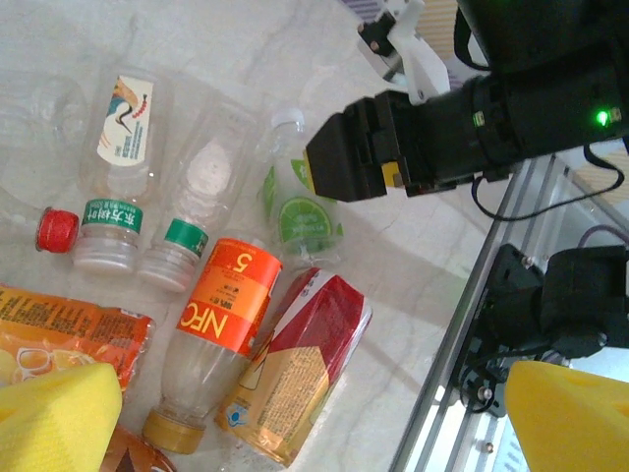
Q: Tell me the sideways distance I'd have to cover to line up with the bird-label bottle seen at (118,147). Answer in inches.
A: About 5.5 in left.
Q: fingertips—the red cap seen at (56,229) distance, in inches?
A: I estimate 9.7 in.
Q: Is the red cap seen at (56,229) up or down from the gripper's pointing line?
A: Go down.
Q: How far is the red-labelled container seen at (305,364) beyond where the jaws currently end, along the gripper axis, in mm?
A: Approximately 141 mm.
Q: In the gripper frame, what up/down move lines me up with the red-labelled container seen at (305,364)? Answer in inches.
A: You'd move 5.2 in down.
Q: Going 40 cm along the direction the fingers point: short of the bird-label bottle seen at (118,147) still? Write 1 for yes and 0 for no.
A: 0
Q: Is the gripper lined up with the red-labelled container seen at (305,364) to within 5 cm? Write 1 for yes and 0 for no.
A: 0
